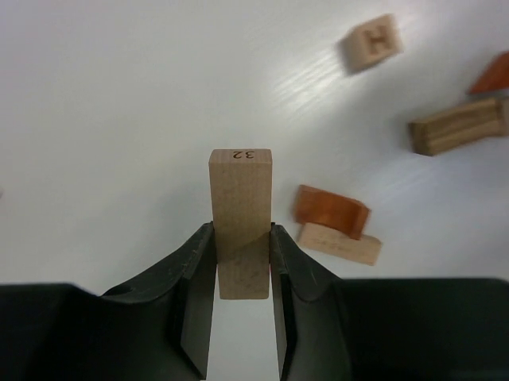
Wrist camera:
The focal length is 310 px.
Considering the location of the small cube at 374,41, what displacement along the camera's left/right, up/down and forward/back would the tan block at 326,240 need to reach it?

3 centimeters to the right, then 16 centimeters up, then 5 centimeters back.

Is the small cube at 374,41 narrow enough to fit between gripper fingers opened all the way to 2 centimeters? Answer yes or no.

No.

